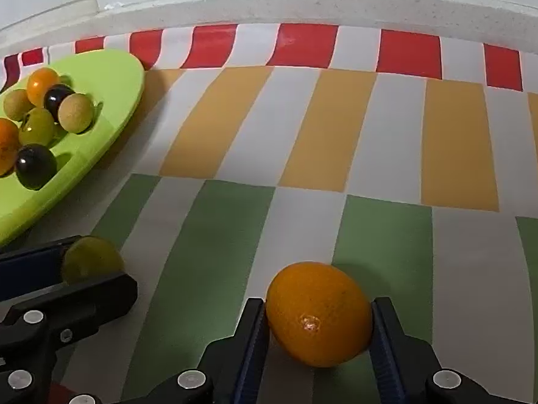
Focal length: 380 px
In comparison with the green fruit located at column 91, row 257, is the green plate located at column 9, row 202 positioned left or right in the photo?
Left
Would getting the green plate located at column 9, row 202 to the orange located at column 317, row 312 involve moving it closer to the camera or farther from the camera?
Closer
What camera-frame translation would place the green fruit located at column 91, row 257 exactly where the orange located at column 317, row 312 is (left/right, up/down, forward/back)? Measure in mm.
Right 88mm, down 10mm, back 23mm
